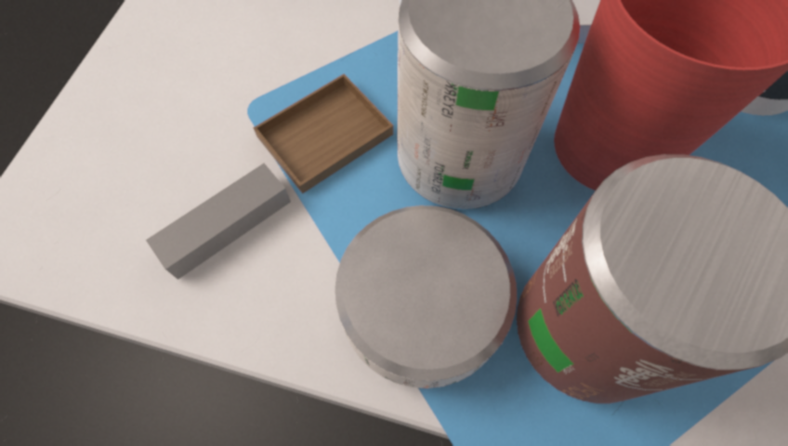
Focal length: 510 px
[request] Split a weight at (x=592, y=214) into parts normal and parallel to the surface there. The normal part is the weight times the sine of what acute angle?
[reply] 44 degrees.
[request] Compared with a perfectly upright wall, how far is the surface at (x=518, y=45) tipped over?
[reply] 90 degrees.
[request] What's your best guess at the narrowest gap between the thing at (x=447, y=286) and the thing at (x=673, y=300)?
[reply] 5mm.
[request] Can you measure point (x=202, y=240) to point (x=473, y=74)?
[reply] 163mm.
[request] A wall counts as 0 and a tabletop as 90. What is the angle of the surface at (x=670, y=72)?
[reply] 2 degrees.
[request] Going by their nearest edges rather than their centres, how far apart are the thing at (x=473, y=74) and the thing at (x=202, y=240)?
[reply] 66mm.
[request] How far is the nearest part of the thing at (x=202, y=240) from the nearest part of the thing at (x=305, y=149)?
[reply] 8mm.
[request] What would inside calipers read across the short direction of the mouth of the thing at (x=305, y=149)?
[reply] 47mm.
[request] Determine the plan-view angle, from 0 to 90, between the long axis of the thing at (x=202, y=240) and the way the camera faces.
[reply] 51 degrees.
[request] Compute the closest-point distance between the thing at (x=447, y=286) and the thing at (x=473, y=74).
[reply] 14mm.
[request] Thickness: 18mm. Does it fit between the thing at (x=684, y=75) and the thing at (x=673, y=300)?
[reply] Yes.
